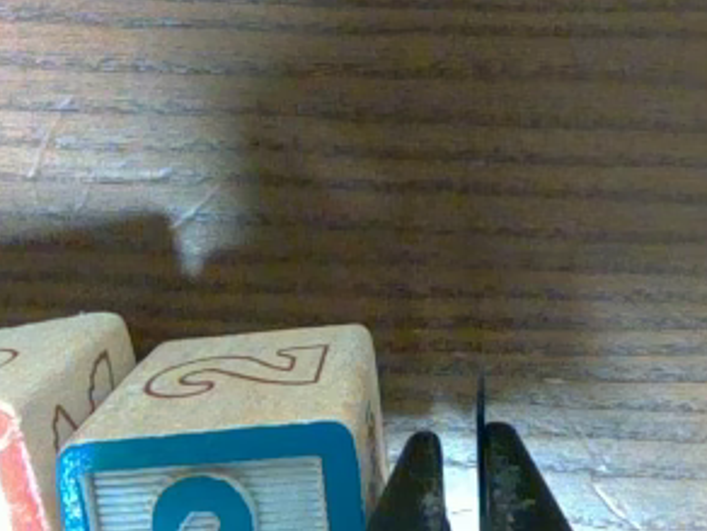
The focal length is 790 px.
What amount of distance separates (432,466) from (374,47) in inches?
2.02

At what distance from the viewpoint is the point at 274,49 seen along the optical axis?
10.0cm

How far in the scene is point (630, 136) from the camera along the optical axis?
9.9 cm

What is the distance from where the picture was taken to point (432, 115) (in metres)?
0.10

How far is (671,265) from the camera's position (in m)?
0.10

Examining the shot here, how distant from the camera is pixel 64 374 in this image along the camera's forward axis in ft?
0.30

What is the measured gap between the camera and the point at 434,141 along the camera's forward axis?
10.1 centimetres

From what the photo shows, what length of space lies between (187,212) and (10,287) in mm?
26

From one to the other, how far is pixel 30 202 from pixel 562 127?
7.0 cm

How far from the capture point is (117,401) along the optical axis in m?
0.09

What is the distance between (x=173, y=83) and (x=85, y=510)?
51mm

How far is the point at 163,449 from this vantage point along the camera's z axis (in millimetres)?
79

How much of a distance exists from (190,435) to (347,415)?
0.049ft

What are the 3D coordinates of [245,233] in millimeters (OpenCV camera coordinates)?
(-14, -4, 105)

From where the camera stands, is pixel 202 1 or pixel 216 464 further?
pixel 202 1

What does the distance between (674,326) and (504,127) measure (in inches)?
1.42

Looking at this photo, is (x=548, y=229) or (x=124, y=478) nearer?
(x=124, y=478)

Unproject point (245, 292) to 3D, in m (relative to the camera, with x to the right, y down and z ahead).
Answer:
(-0.014, 0.003, 0.107)

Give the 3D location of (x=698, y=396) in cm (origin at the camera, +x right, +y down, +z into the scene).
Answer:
(4.8, 1.8, 10.6)

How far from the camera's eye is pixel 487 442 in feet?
0.29

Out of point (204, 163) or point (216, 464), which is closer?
point (216, 464)
